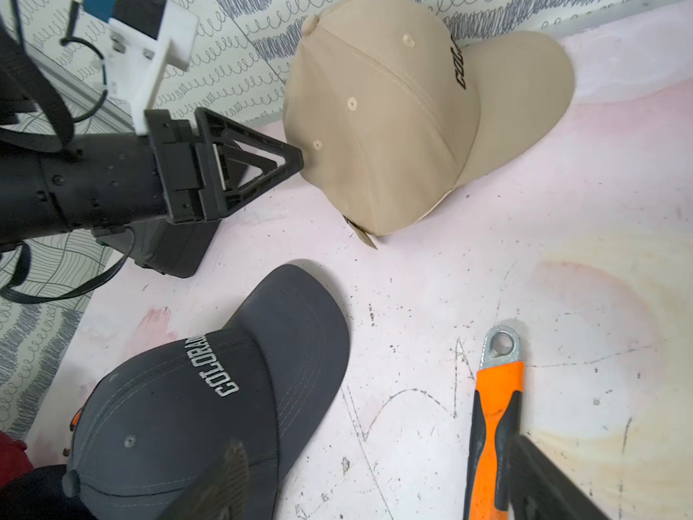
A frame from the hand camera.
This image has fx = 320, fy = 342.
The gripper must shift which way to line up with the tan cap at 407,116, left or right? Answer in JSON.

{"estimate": "right"}

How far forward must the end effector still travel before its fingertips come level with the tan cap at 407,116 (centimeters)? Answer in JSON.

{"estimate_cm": 18.8}

